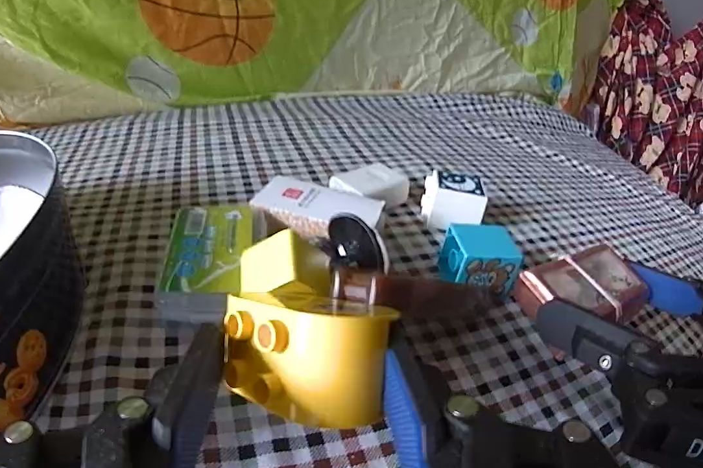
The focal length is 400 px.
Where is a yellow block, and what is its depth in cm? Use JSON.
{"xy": [272, 265], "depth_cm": 14.7}
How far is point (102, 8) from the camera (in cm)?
33.3
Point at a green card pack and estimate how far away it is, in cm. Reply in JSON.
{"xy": [205, 258], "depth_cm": 18.9}
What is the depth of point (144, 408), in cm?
7.5
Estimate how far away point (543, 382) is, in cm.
15.9
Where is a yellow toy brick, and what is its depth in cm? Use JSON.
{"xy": [316, 366], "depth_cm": 9.7}
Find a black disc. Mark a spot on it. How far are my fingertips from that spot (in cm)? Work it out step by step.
Where the fingertips would meet: at (296, 334), depth ≈ 13.1 cm
Black disc: at (355, 239), depth ≈ 18.8 cm
Ahead = object depth - fingertip depth = 18.8 - 13.1 = 5.7 cm
Right of the fingertips ≈ 2.8 cm
Down from the fingertips ≈ -3.1 cm
Distance = √(ahead² + right² + down²) = √(5.7² + 2.8² + (-3.1)²) = 7.1 cm
